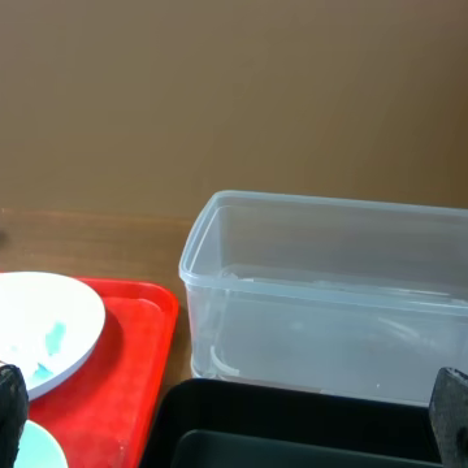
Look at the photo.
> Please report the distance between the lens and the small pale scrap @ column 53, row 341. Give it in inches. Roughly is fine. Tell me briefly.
It's roughly 15 inches from the lens.
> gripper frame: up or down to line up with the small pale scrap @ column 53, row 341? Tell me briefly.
You'd move down.
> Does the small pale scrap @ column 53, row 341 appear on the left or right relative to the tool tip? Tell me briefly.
The small pale scrap @ column 53, row 341? left.
